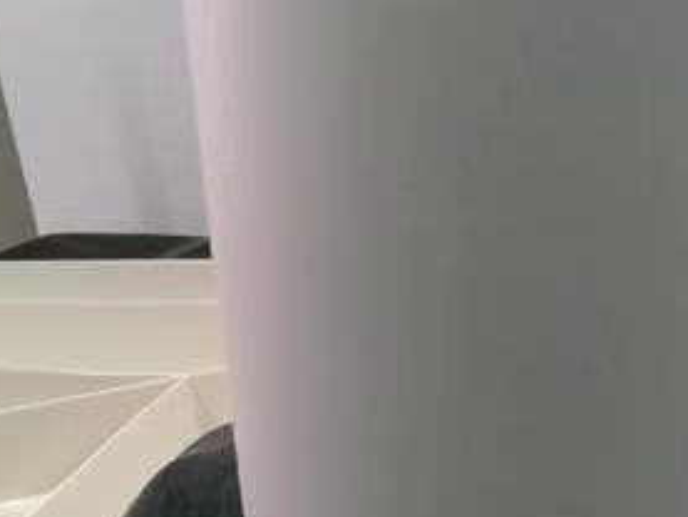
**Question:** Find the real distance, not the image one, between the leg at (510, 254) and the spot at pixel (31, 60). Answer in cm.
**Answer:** 78.8 cm

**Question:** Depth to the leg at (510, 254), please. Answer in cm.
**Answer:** 5.2 cm

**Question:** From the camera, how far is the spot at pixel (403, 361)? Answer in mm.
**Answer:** 53 mm

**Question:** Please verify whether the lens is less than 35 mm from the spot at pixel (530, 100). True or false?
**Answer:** false

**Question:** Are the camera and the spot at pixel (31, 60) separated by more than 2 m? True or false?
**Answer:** false

